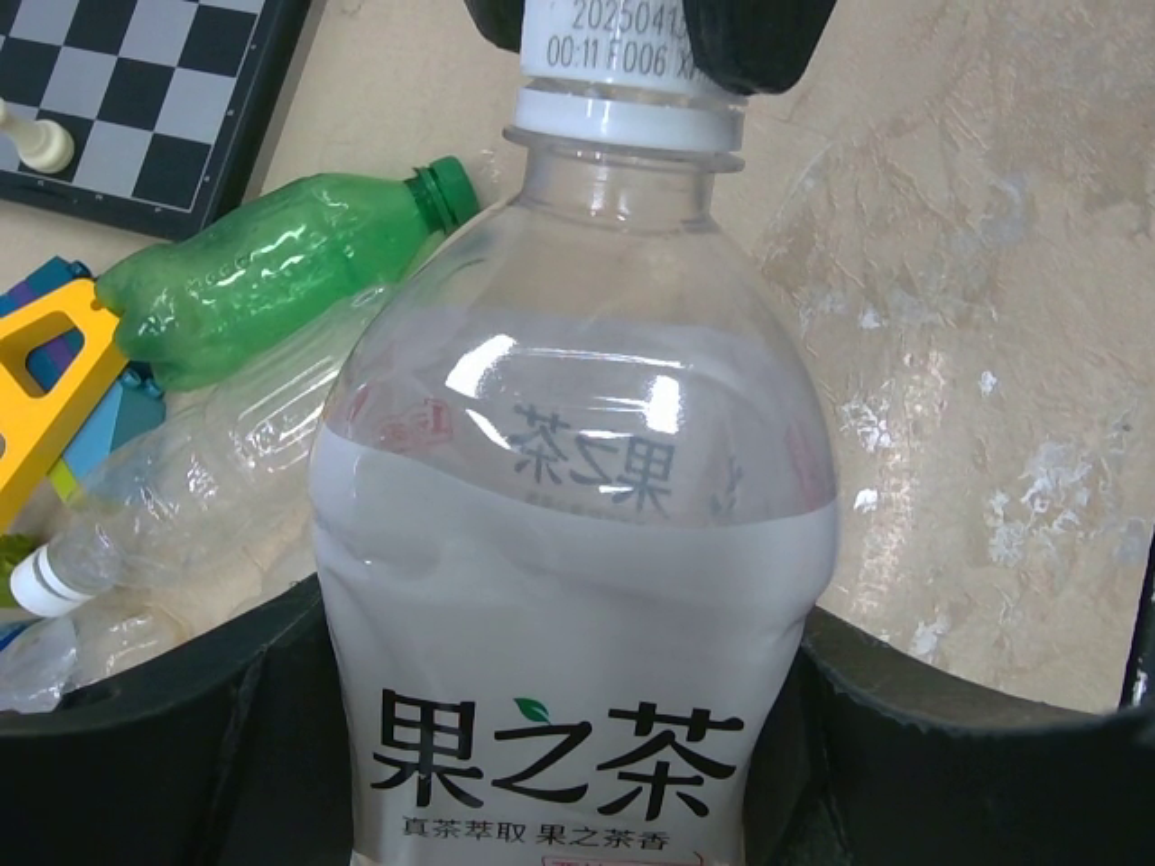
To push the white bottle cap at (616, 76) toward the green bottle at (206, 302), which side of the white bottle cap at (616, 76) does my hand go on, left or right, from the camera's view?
Right.
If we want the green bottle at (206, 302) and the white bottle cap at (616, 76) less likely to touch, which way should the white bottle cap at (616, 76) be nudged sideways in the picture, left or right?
Right.
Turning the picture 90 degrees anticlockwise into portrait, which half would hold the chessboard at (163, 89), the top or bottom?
Bottom.
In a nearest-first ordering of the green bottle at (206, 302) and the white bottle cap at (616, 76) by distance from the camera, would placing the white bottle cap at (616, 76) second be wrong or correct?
Wrong.
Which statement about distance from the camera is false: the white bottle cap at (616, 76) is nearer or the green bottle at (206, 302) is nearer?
The green bottle is nearer.
